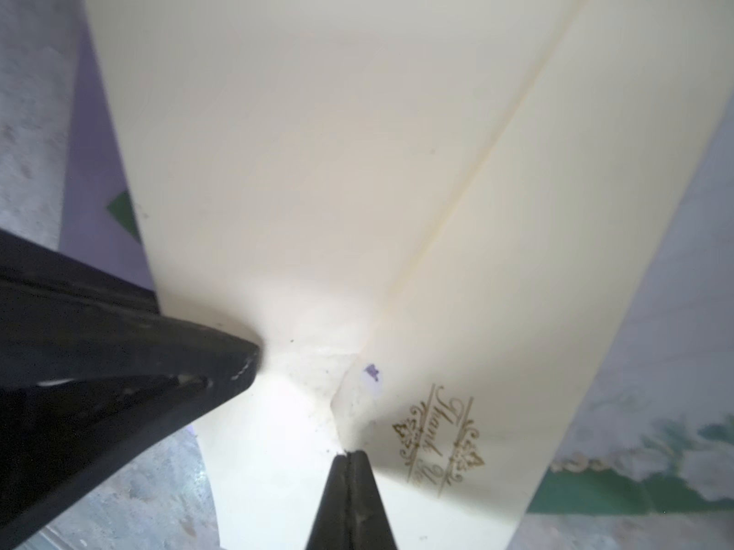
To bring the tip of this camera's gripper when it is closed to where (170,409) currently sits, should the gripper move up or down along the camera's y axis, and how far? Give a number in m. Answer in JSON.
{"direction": "up", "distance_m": 0.022}

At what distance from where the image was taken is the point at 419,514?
95 millimetres

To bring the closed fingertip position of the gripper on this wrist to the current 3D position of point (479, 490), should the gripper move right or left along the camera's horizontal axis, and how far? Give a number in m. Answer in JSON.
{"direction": "right", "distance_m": 0.041}

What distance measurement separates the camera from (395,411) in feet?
0.291

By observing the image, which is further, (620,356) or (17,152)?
(17,152)

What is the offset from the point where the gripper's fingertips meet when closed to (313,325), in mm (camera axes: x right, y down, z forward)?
(-8, -42, 1)

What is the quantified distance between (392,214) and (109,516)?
261mm

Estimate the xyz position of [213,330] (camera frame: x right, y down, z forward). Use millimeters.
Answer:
(-45, 15, 85)

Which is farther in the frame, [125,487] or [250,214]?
[125,487]

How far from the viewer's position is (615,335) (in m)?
0.071

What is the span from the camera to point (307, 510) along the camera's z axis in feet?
0.378

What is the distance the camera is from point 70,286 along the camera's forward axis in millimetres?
63

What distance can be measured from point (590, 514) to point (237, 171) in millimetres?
130

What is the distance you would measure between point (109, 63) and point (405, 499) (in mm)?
153

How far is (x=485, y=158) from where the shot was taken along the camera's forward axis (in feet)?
0.225

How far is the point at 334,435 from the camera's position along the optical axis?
3.92 inches

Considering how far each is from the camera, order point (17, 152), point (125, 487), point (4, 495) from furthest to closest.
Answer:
point (125, 487)
point (17, 152)
point (4, 495)

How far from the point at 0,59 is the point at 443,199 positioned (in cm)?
15.5

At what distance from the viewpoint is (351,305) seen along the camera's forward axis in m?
0.086

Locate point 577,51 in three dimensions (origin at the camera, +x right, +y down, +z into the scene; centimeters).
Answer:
(3.7, -3.7, 6.0)

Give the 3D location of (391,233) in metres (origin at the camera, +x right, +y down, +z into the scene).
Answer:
(0.005, -0.009, 0.078)

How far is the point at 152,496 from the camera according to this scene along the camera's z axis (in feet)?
0.508

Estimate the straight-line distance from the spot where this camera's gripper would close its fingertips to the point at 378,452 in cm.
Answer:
1.3

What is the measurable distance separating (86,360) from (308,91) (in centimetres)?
7.3

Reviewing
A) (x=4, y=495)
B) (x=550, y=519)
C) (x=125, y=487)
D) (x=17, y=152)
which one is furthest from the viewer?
(x=125, y=487)

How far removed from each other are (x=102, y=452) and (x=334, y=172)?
0.086m

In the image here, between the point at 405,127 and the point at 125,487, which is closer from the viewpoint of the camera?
the point at 405,127
